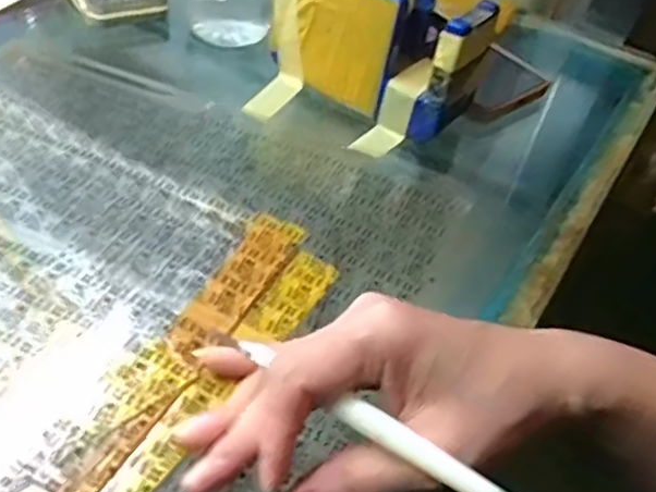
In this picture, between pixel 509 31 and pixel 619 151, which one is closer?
pixel 619 151

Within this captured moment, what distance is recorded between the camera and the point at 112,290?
31.5 cm

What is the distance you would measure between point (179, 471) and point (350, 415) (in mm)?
72

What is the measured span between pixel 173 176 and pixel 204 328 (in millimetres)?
104

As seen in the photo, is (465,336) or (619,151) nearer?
(465,336)

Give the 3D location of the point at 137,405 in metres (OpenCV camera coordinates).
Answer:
(-0.077, 0.065, 0.281)

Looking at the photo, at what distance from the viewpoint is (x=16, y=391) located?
0.27m

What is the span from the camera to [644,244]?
592 mm

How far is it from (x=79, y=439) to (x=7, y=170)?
6.58 inches

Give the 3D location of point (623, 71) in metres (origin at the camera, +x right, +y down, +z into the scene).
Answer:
(0.227, -0.135, 0.565)

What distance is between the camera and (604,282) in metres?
0.65

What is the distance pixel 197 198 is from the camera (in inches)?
14.49

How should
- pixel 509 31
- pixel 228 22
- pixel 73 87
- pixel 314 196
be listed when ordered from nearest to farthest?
pixel 314 196, pixel 73 87, pixel 228 22, pixel 509 31

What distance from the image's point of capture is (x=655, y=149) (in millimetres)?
519

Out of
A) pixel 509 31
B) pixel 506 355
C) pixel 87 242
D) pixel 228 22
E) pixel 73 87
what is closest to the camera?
pixel 506 355

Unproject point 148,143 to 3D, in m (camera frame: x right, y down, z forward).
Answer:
(-0.104, -0.060, 0.401)

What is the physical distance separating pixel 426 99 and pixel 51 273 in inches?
9.26

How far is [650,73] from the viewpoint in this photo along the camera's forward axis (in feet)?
1.85

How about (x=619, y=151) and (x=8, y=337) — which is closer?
(x=8, y=337)

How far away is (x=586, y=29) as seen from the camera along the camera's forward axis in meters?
0.61

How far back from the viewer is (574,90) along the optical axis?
0.61 meters

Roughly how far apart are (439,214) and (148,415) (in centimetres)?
19.4

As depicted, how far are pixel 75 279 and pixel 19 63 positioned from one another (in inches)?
7.77
